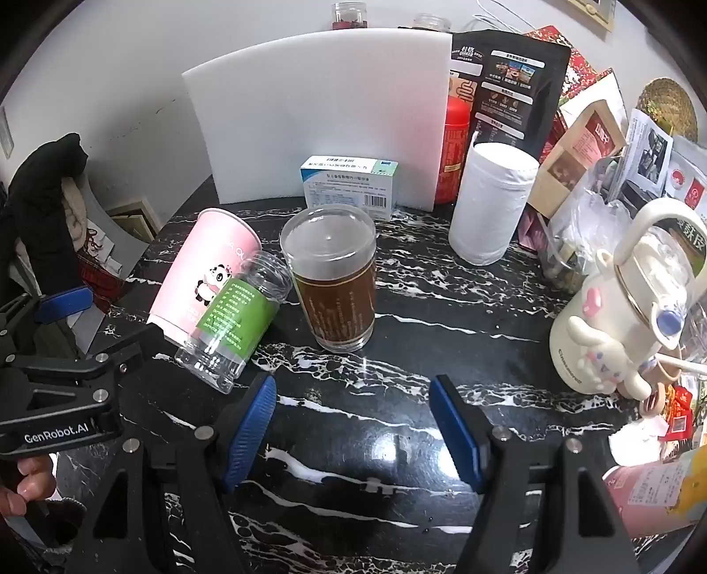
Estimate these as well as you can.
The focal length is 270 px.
**Let me know the depth of pixel (425, 272). I need it in centimeters. Return JSON.**
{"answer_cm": 29.6}

**What's the camera depth reading for pixel (511, 309)? I need it in centimeters. Return JSON.**
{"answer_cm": 26.0}

**Give me the direct distance from pixel (442, 519) to pixel (161, 322). I need it in centimeters. Return JSON.**
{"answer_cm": 29.6}

**Of pixel (161, 322) and pixel (488, 281), which is a longer way from the camera? Return JSON.**
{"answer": "pixel (488, 281)"}

**the depth at pixel (479, 380)? I need it in centimeters. Return JSON.**
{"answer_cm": 22.0}

**Please report the distance between the lens and pixel (584, 286). I need it in centimeters. Return JSON.**
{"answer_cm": 17.0}

